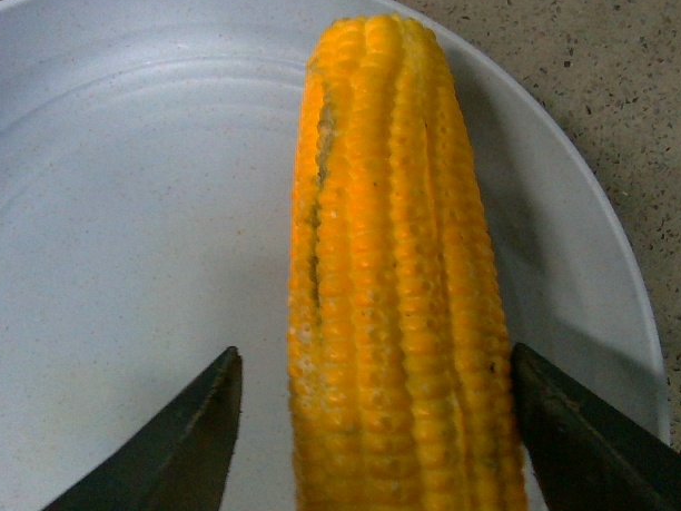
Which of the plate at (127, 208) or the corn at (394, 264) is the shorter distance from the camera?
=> the corn
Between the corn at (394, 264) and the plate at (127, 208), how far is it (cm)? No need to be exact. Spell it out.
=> nine centimetres
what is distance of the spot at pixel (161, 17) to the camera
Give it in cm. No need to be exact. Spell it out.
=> thirteen centimetres
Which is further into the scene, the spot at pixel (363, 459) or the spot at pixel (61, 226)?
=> the spot at pixel (61, 226)
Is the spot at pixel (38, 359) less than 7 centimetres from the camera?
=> no
